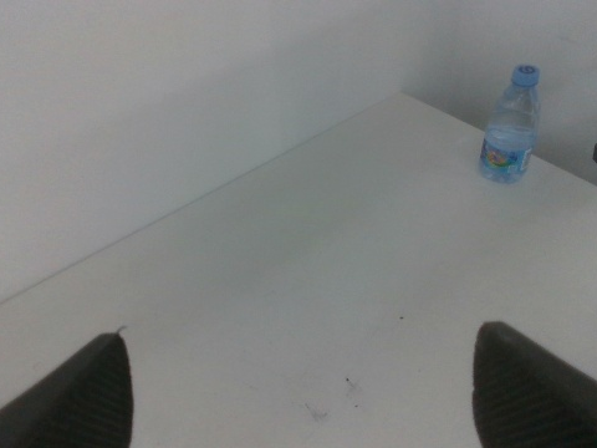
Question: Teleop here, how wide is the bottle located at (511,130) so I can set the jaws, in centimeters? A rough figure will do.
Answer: 6 cm

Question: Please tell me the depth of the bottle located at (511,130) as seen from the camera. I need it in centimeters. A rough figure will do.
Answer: 73 cm

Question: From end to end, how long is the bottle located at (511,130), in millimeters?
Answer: 157 mm

